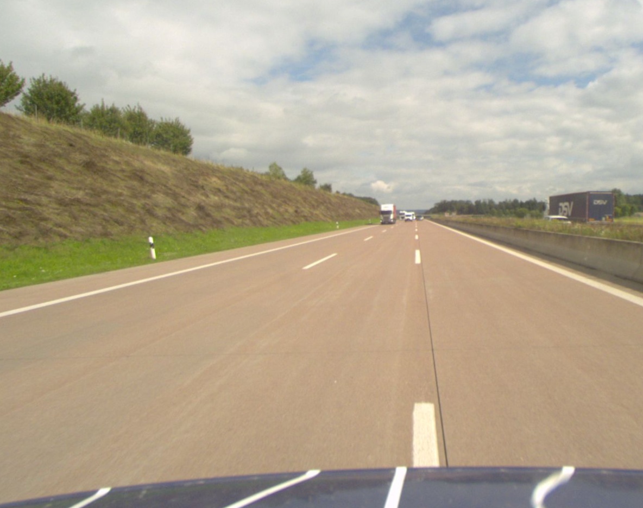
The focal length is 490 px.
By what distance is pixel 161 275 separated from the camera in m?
16.8

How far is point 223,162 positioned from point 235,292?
63617 millimetres

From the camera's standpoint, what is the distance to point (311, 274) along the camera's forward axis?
587 inches

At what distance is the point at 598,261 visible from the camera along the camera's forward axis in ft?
39.2

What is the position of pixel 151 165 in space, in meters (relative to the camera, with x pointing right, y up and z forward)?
(-14.66, 8.11, 47.26)

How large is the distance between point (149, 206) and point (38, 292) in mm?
21895

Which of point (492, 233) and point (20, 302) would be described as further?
point (492, 233)

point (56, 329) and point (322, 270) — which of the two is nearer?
point (56, 329)

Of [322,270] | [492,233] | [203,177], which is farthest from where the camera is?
[203,177]

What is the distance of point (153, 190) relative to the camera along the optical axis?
128 ft

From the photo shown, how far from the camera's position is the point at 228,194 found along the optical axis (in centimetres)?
5405

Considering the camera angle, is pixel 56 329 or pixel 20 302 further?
pixel 20 302

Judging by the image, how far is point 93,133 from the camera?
45.8m

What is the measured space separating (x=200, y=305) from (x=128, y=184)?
2956 cm

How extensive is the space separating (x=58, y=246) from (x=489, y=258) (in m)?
17.9

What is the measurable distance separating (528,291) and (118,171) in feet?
116

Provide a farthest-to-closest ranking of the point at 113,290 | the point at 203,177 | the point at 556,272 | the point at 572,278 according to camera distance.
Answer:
the point at 203,177 → the point at 113,290 → the point at 556,272 → the point at 572,278

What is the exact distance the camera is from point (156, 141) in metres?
66.7

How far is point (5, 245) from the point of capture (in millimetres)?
20973

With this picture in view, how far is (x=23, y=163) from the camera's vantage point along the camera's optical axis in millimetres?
29791

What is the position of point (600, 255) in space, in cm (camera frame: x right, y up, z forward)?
(732, -7, 1186)

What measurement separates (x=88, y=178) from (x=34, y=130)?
656cm

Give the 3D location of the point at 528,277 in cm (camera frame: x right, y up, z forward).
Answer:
(531, -60, 1188)
